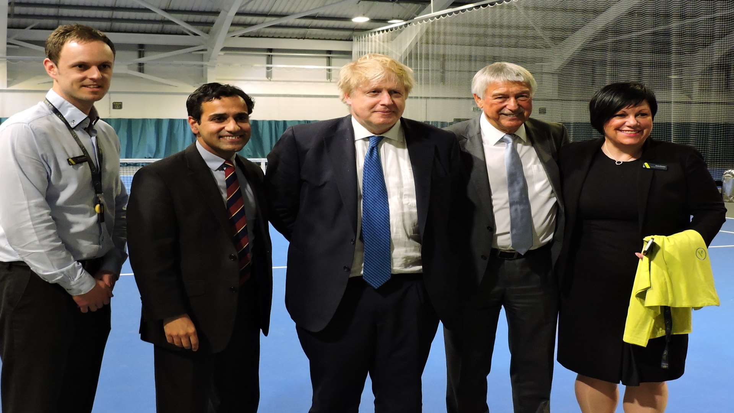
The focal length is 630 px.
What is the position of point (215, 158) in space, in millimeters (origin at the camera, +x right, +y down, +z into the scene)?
(-561, -179, 2342)

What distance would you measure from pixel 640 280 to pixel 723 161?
33.4 ft

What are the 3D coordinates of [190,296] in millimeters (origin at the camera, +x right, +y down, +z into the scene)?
(-612, 312, 2199)

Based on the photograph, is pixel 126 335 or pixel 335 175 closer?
pixel 335 175

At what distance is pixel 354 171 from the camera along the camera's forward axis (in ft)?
7.37

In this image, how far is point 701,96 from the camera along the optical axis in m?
10.3

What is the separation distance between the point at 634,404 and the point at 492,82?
147 cm

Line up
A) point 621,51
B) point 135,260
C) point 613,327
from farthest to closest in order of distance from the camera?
point 621,51 > point 613,327 > point 135,260

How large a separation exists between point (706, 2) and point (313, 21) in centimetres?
995

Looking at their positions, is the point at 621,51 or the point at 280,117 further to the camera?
the point at 280,117

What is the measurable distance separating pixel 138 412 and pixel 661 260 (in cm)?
256

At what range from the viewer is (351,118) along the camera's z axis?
7.80 feet

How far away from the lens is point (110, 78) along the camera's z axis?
7.60 feet

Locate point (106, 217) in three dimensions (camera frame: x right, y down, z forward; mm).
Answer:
(-951, 38, 2312)

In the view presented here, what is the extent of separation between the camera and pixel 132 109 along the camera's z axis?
721 inches

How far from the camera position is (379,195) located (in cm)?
224

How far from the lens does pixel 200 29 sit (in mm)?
16344

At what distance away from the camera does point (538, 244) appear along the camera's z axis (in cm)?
261

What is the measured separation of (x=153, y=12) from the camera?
51.1 feet

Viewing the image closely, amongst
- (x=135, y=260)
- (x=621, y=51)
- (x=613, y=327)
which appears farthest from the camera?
(x=621, y=51)

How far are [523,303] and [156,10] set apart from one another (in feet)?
39.8

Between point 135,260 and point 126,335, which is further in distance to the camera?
point 126,335

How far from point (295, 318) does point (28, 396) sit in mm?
933
